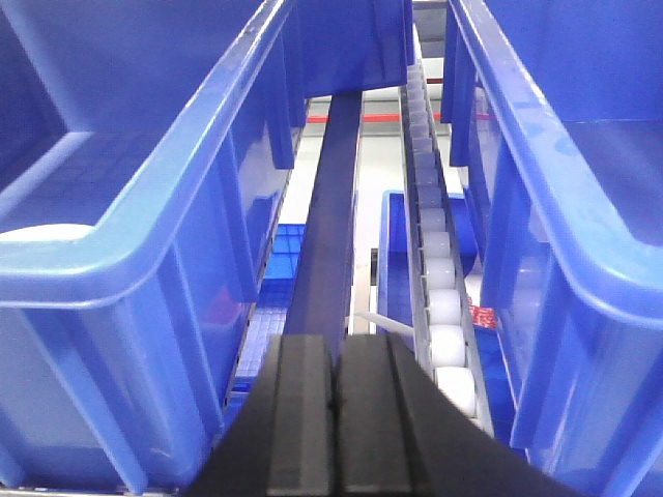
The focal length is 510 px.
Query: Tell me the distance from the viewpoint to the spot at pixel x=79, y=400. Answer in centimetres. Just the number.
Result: 20.5
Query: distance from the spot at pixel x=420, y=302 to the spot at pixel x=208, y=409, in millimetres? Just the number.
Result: 183
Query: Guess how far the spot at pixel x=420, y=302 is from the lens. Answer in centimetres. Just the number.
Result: 39.0
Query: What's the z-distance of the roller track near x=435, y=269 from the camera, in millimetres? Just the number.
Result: 416
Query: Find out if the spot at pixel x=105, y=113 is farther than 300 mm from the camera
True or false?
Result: true
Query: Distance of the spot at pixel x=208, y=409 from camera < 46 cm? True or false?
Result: true
